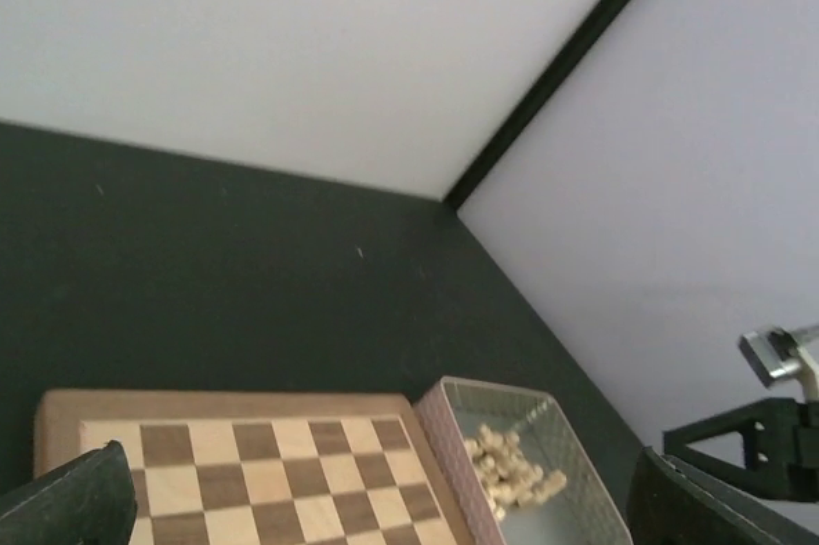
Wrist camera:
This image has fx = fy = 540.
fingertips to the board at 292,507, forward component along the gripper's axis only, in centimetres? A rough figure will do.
18
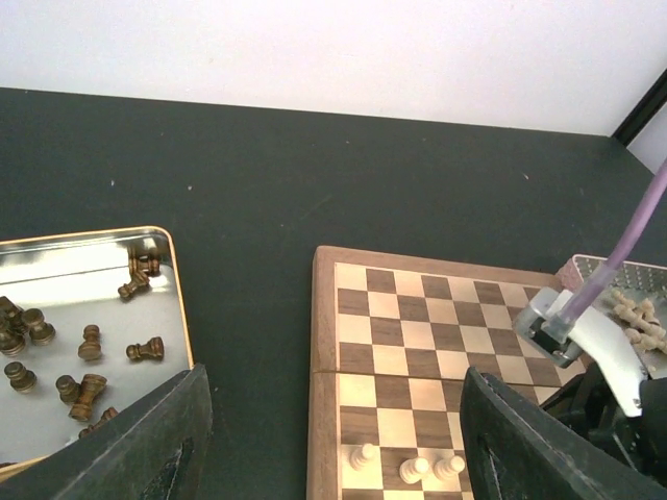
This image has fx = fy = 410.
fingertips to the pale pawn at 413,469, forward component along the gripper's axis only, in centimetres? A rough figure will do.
12
